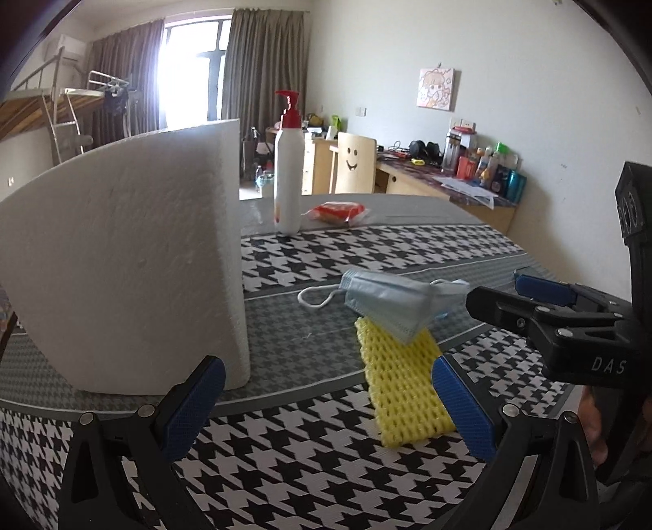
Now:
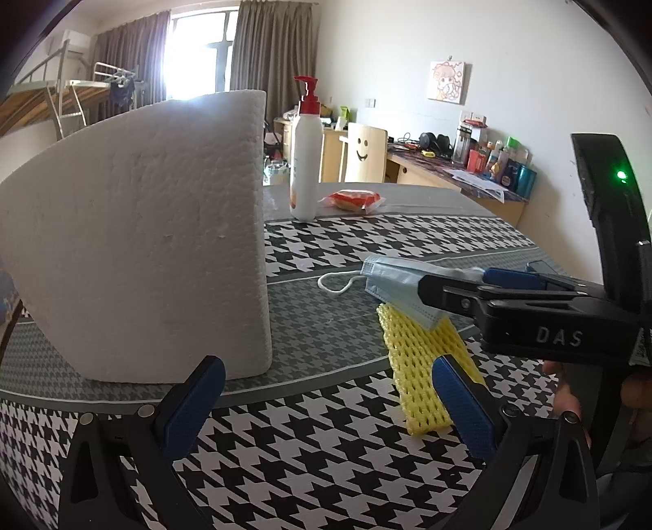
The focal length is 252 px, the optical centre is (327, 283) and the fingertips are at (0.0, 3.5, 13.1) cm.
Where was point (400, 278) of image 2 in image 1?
[377, 292]
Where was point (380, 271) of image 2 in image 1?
[357, 286]
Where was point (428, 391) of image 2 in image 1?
[403, 404]
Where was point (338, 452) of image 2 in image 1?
[312, 463]
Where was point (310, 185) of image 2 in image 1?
[293, 199]
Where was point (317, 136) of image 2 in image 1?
[299, 150]
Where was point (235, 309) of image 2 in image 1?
[207, 328]
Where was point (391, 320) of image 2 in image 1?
[368, 334]
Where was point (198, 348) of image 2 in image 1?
[175, 364]
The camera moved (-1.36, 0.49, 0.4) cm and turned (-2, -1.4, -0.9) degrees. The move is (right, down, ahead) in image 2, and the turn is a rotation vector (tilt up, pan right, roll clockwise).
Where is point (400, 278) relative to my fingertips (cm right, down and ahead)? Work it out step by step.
Same point in image 1: (377, 292)
Lens distortion: too large to triangulate
Depth ≈ 18.7 cm
Right of the camera ≈ 5.6 cm
Down from the camera ≈ -0.4 cm
From the fingertips = (right, down, depth) − fingertips = (5.6, -0.4, 18.7) − (0.0, 3.5, 13.1) = (5.6, -3.9, 5.6) cm
Would the fingertips close on that exact spot? no
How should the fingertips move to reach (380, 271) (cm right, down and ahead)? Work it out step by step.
Same point in image 1: (357, 286)
Lens distortion: small
Without the rotation = (357, 286) rotated by (2, 1.4, 0.9) degrees = (363, 278)
Parallax in x = 363 − 380 = -17 px
Pixels from centre = 363 − 327 = 36 px
Depth = (focal length × move right − pixels from centre × move ahead) ÷ parallax = (252 × (-1.36) − 36 × 0.4) ÷ (-17) = (-342.72 − 14.4) ÷ (-17) = -357.12 ÷ (-17) = 21.0 cm
Right of the camera = (x − centre x) × depth ÷ focal length = (380 − 327) × 21.0 ÷ 252 = 4.4 cm
Down from the camera = (y − centre y) × depth ÷ focal length = (271 − 283) × 21.0 ÷ 252 = -1.0 cm
From the fingertips = (right, down, depth) − fingertips = (4.4, -1.0, 21.0) − (0.0, 3.5, 13.1) = (4.4, -4.5, 7.9) cm
Would the fingertips close on that exact spot? no
